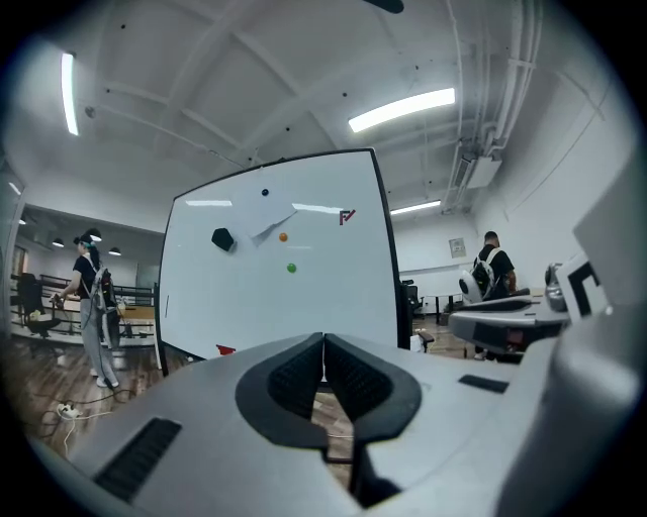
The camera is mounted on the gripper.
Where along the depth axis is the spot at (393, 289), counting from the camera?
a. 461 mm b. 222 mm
a.
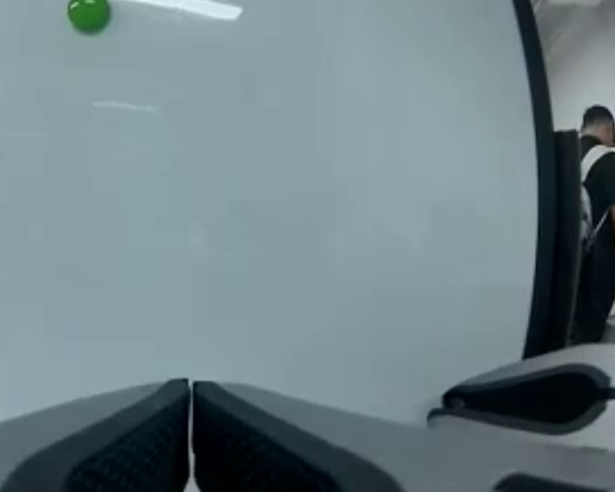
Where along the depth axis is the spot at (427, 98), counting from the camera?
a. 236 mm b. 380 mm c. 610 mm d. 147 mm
a.
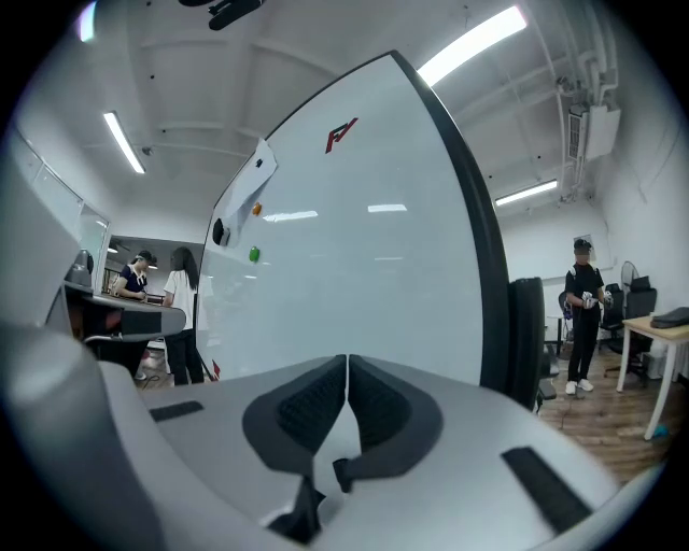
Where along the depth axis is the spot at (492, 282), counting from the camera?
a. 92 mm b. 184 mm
a.
